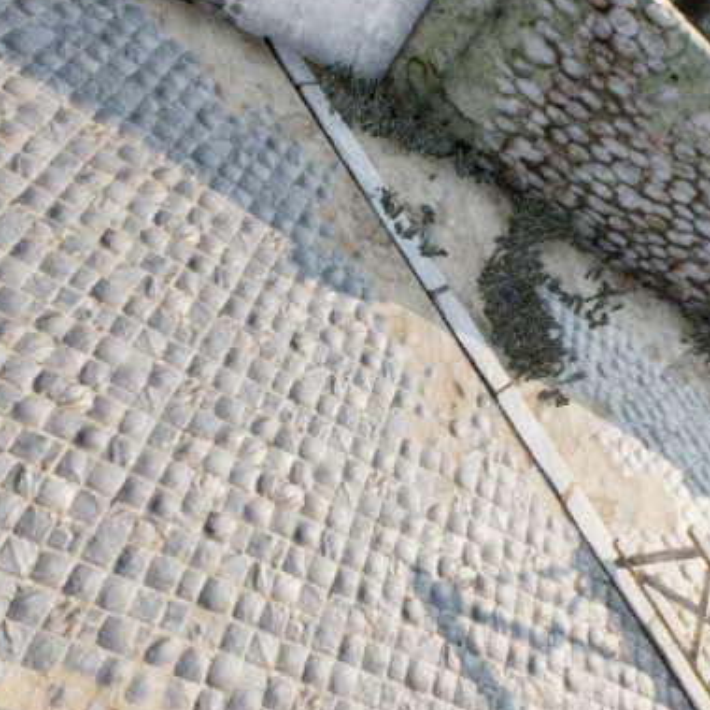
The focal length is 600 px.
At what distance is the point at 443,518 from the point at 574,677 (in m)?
2.16

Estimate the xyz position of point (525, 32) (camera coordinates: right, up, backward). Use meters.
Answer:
(2.02, 3.76, -6.92)

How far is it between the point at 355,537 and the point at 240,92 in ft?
17.3

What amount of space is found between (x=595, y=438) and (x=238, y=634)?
16.4ft

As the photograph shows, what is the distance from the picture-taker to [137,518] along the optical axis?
495 centimetres

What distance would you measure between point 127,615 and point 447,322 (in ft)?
14.7

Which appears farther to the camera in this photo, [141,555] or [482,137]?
[482,137]

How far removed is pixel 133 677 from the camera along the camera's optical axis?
4508 millimetres

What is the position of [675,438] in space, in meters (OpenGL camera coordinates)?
(4.60, -1.20, -8.24)

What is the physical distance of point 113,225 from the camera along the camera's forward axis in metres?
5.88

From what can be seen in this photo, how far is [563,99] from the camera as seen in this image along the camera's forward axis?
7404 millimetres

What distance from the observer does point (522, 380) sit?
7.40m

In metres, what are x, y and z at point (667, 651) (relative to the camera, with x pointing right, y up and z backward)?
(3.63, -3.43, -6.63)

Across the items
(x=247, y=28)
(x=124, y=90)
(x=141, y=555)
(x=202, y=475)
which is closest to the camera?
(x=141, y=555)

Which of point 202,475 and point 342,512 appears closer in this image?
point 202,475

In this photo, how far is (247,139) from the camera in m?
7.02

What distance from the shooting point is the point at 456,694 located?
5463mm

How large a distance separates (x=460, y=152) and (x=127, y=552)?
6.57 metres

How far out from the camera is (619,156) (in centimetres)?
774

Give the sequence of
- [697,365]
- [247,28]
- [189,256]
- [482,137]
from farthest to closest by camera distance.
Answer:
[697,365]
[482,137]
[247,28]
[189,256]

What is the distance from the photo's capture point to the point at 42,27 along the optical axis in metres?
6.42

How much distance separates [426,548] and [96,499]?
306 centimetres

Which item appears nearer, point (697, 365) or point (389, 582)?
point (389, 582)
